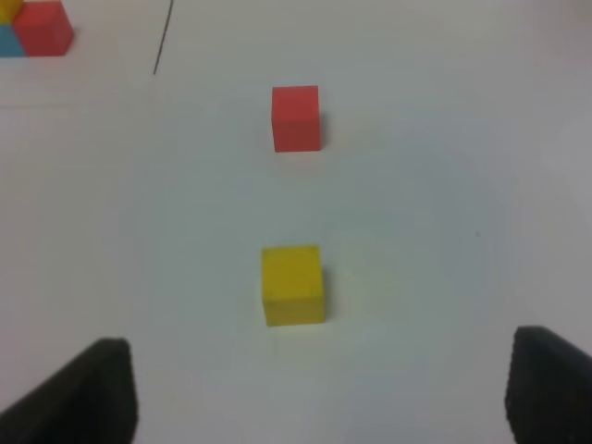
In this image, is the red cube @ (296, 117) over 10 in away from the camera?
Yes.
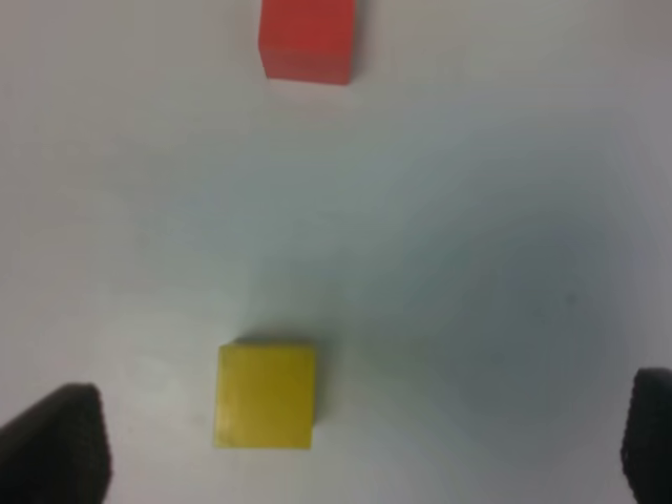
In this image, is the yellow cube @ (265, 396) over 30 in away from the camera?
No.
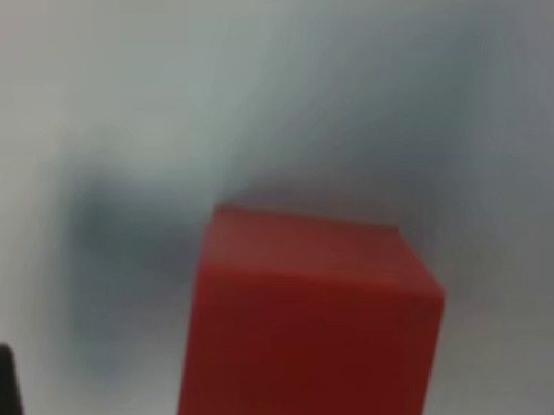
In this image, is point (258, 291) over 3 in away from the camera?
Yes.
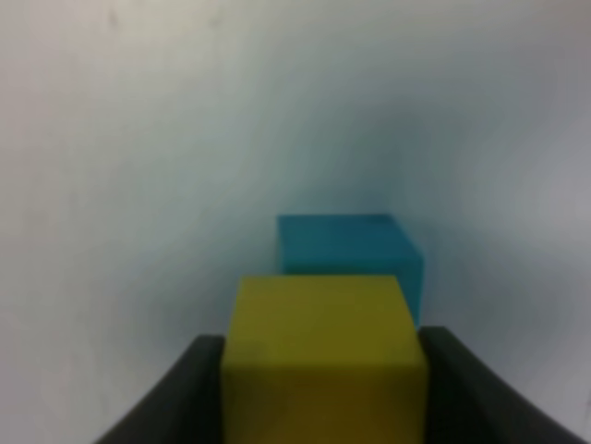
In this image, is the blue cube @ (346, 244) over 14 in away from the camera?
No.
